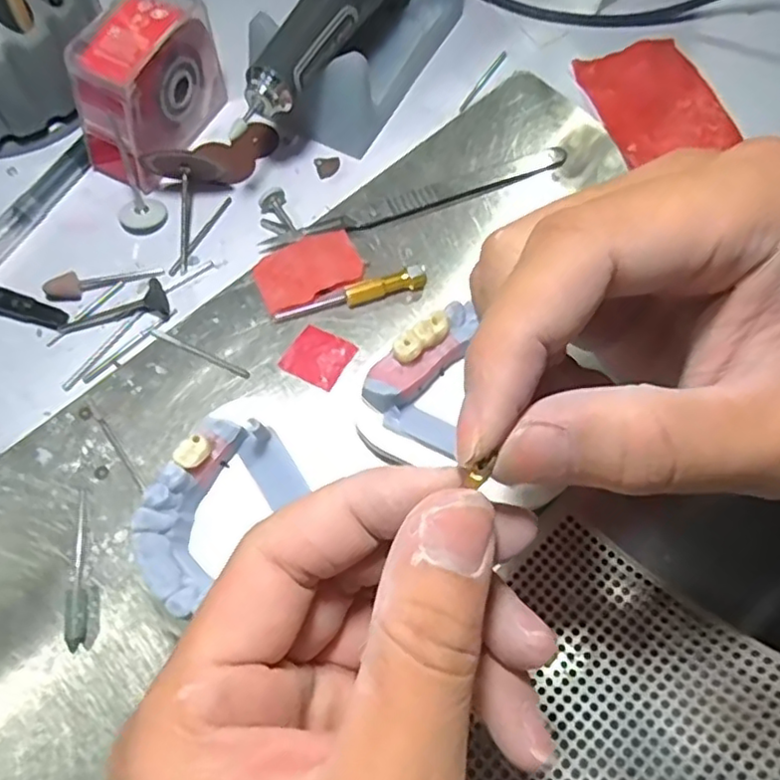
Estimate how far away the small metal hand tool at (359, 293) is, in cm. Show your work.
Edges: (273, 315), (426, 275)
Physical size parallel to the image plane: about 6.3 cm
Apparent size = sqrt((426 - 273)^2 + (315 - 275)^2) = 158 px
Focal length: about 650 px
Distance from the camera = focal length * physical size / apparent size = 650 * 6.3 / 158 = 25.9 cm
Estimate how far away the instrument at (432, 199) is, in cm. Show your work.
Edges: (265, 240), (564, 162)
Physical size parallel to the image plane: about 13.3 cm
Apparent size = sqrt((564 - 265)^2 + (240 - 162)^2) = 309 px
Distance from the camera = focal length * physical size / apparent size = 650 * 13.3 / 309 = 28.0 cm
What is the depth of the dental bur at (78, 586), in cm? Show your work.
Edges: (82, 489), (74, 652)
Physical size parallel to the image plane: about 5.5 cm
Apparent size = sqrt((82 - 74)^2 + (652 - 489)^2) = 163 px
Distance from the camera = focal length * physical size / apparent size = 650 * 5.5 / 163 = 21.9 cm
